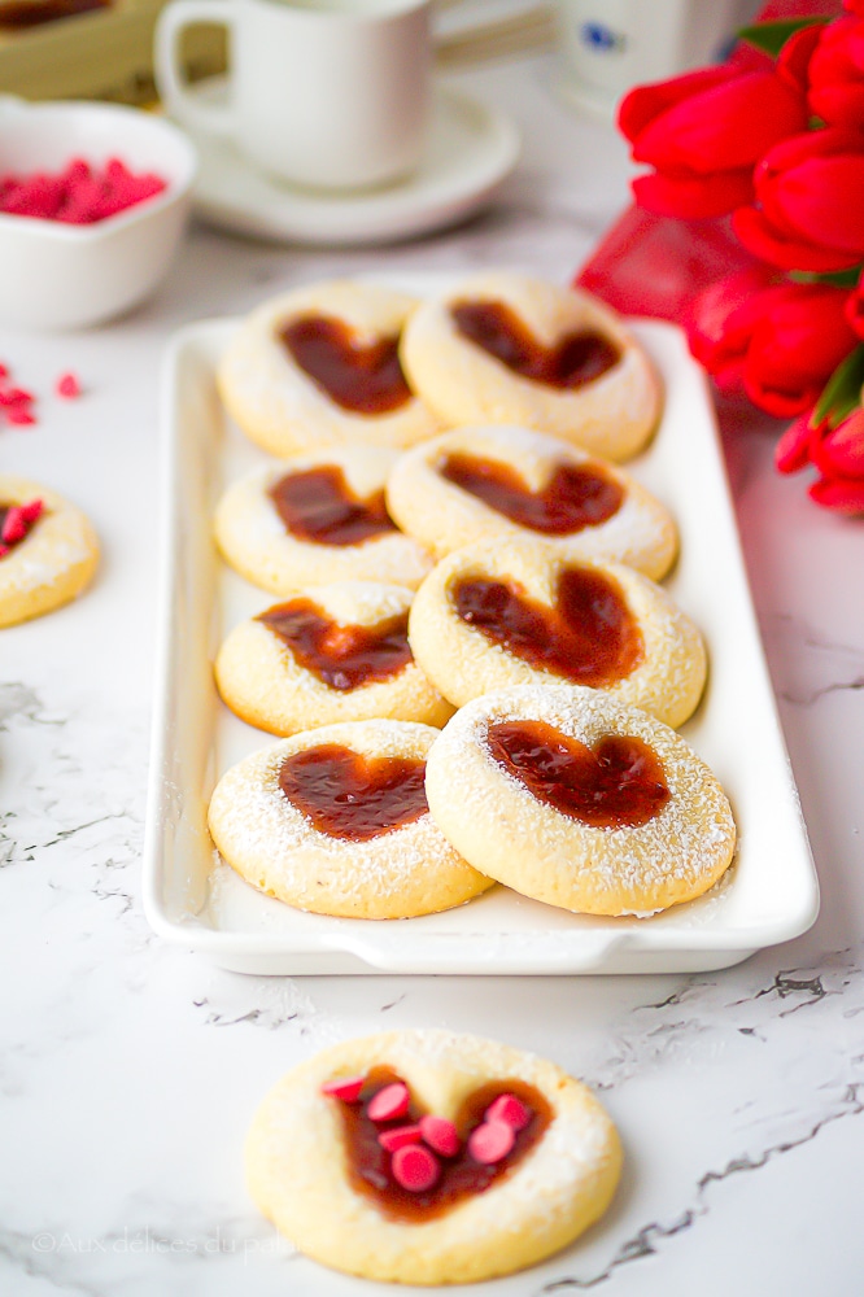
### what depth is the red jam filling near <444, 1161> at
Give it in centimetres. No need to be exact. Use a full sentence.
The red jam filling near <444, 1161> has a depth from the camera of 38 centimetres.

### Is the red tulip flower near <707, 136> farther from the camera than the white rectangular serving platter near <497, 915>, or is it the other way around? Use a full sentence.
Out of the red tulip flower near <707, 136> and the white rectangular serving platter near <497, 915>, the one further from the camera is the red tulip flower.

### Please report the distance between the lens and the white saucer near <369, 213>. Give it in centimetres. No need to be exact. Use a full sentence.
The distance between the lens and the white saucer near <369, 213> is 65 centimetres.

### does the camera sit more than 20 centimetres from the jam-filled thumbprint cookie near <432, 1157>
Yes.

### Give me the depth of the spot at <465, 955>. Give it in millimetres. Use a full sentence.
From the viewpoint of this photo, the spot at <465, 955> is 400 millimetres away.

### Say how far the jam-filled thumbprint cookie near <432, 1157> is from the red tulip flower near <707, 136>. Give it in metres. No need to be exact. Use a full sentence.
A string stretched from the jam-filled thumbprint cookie near <432, 1157> to the red tulip flower near <707, 136> would measure 0.26 metres.

